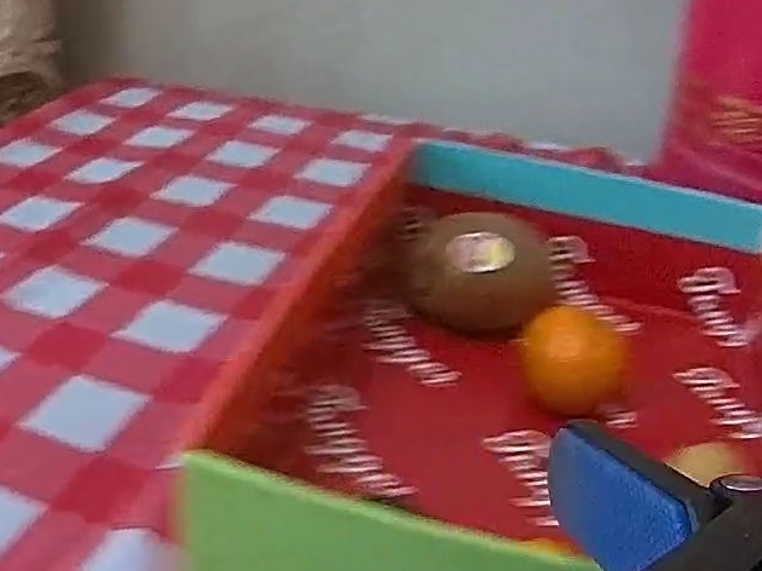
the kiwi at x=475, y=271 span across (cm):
5.8
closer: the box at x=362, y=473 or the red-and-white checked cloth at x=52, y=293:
box
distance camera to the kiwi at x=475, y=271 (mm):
337
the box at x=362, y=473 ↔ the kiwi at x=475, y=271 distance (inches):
3.9
